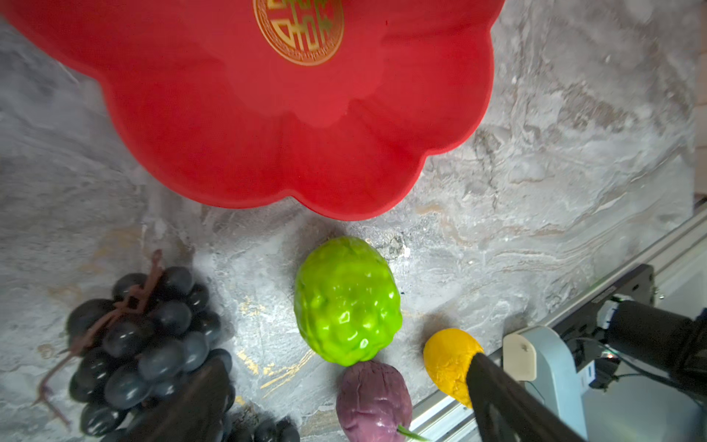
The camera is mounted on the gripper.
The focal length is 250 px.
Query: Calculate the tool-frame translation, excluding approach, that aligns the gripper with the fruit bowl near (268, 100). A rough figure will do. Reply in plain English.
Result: Aligning the claw with the fruit bowl near (268, 100) in the gripper's frame takes 50mm to the left and 84mm up.
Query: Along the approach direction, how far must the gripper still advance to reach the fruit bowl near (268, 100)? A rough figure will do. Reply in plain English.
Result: The approach-axis offset between the TCP and the fruit bowl near (268, 100) is 123mm.
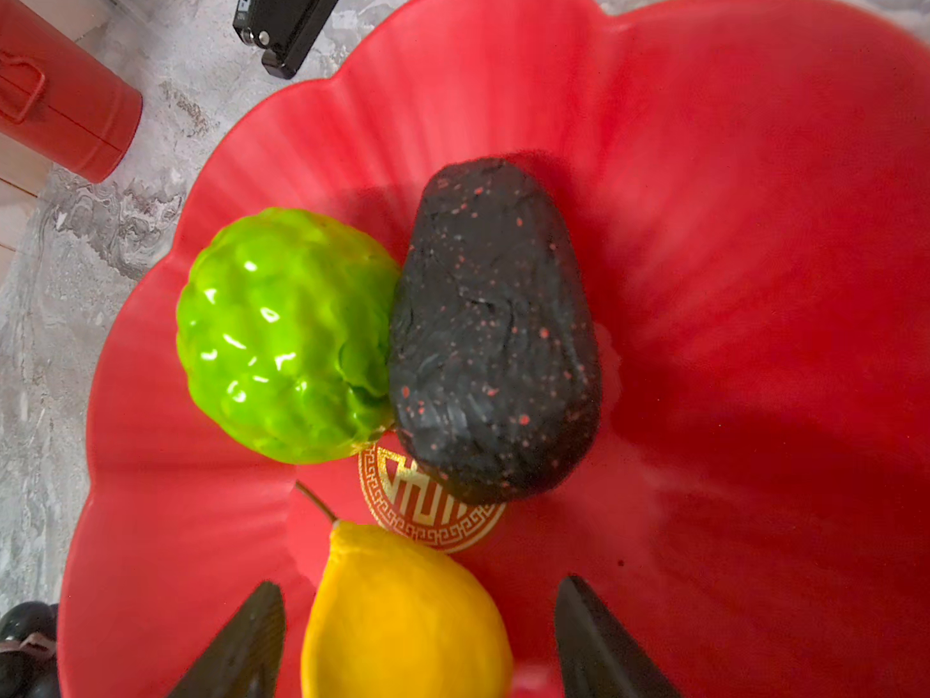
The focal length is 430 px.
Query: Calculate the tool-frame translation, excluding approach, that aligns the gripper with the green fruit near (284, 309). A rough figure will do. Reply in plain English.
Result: Aligning the claw with the green fruit near (284, 309) in the gripper's frame takes 33mm to the left and 48mm up.
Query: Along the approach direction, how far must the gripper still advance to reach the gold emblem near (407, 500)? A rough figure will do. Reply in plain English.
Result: The approach-axis offset between the TCP and the gold emblem near (407, 500) is 54mm.
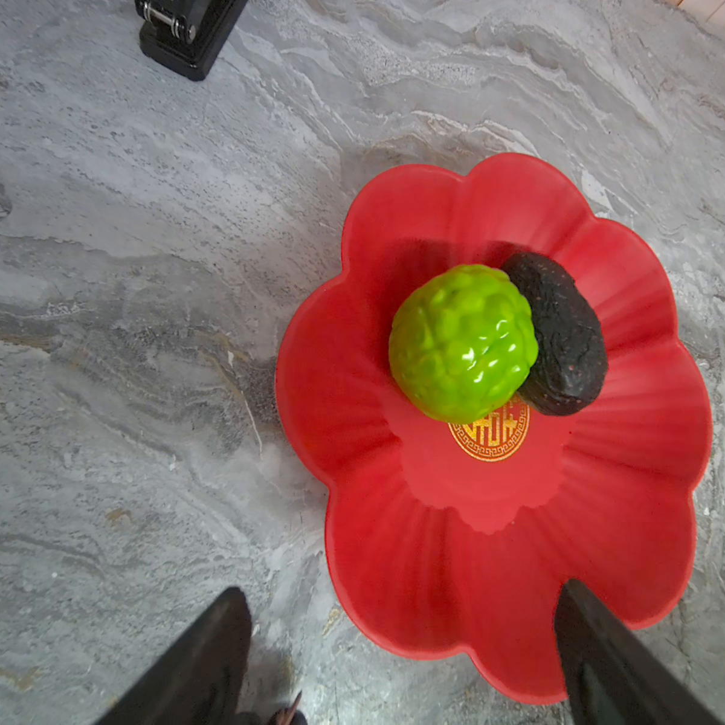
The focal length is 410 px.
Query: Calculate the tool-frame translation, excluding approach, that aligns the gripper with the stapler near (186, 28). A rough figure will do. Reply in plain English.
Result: Aligning the claw with the stapler near (186, 28) in the gripper's frame takes 102mm to the left and 139mm up.
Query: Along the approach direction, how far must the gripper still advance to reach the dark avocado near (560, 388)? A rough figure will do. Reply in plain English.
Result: The approach-axis offset between the TCP and the dark avocado near (560, 388) is 126mm.
